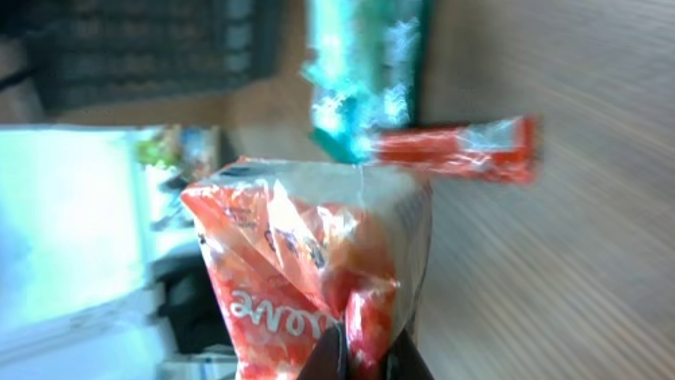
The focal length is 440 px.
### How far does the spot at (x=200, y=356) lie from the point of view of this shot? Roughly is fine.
About 0.42 m.

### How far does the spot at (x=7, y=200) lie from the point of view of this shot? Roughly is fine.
About 2.30 m.

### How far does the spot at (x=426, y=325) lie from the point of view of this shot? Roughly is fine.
About 0.31 m.

